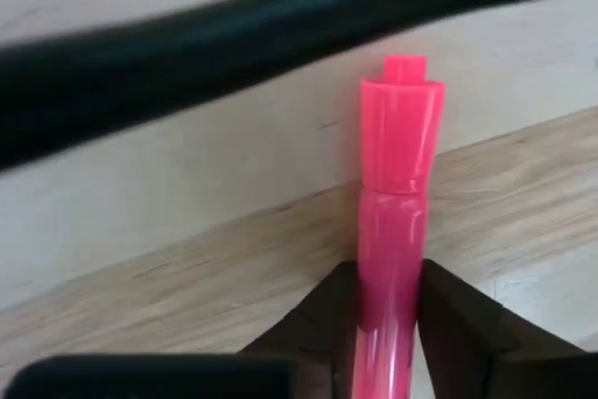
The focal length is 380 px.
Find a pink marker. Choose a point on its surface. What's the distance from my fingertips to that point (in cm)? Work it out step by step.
Where the fingertips would meet: pixel (388, 279), depth ≈ 11.0 cm
Pink marker: pixel (401, 98), depth ≈ 7.0 cm
Forward = object depth - fingertip depth = 7.0 - 11.0 = -4.0 cm
Right of the fingertips ≈ -0.1 cm
Down from the fingertips ≈ -4.0 cm
Straight-line distance = √(forward² + right² + down²) = √((-4.0)² + (-0.1)² + (-4.0)²) = 5.7 cm
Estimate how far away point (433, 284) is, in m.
0.087
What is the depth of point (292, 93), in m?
0.072
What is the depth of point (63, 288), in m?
0.080
